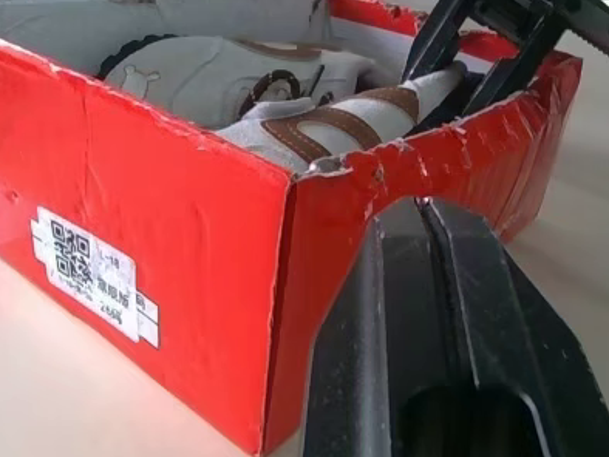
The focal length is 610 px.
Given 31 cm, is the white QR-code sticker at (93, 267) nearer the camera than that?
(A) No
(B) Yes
(B)
